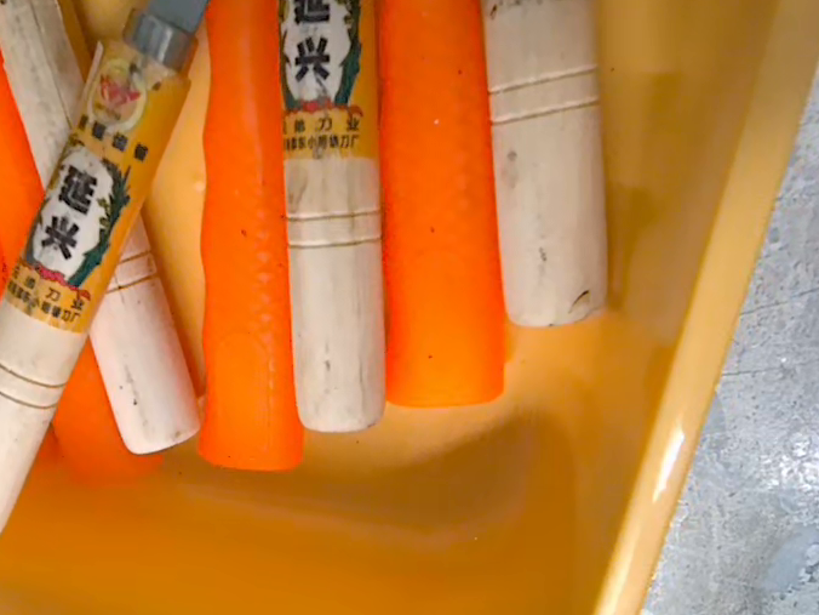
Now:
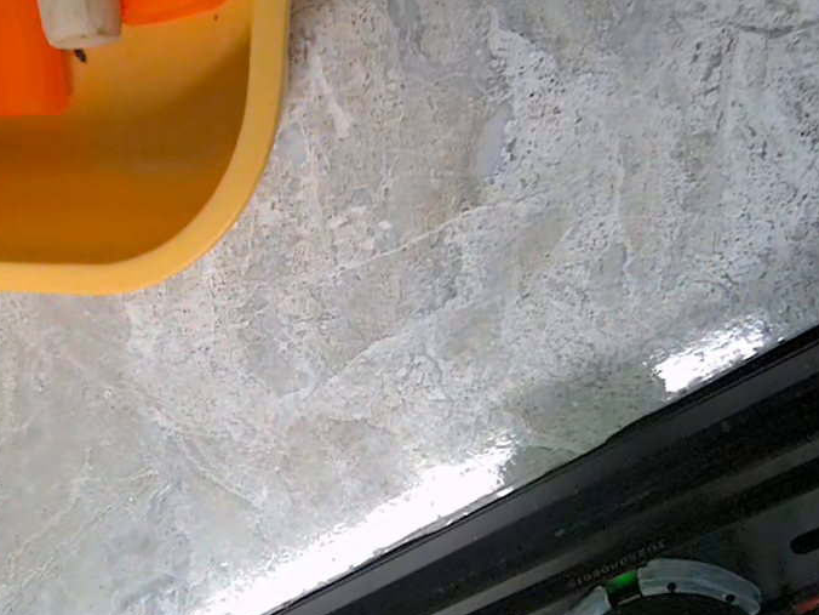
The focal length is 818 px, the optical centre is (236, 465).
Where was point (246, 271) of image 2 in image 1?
out of view
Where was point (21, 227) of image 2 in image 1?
out of view
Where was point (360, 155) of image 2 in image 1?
hidden
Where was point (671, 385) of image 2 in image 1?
out of view
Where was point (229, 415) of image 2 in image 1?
out of view
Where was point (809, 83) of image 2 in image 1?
out of view
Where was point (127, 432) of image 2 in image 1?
out of view
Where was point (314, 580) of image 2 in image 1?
out of view
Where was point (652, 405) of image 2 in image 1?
out of view
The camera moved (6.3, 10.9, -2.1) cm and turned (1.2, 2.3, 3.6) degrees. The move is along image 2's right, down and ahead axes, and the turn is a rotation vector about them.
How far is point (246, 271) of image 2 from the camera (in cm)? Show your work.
In image 1: out of view, so can't triangulate
Depth ~ 27.7 cm
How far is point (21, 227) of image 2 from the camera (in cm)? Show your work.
In image 1: out of view, so can't triangulate
Depth ~ 23.6 cm
